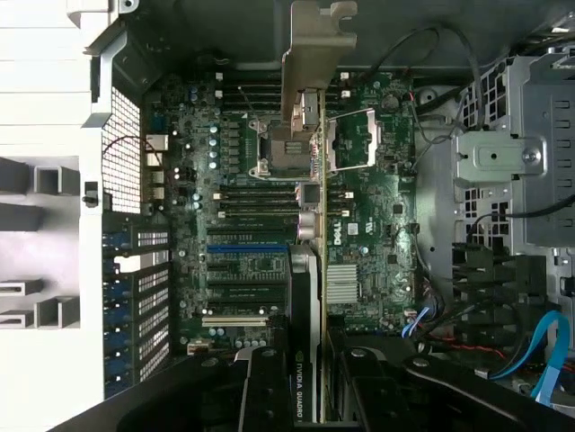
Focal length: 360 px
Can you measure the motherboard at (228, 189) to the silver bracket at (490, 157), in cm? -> 27.3 cm
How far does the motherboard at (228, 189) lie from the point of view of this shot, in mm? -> 408 mm
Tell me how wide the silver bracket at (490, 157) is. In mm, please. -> 49 mm
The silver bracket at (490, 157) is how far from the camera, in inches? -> 13.3 in
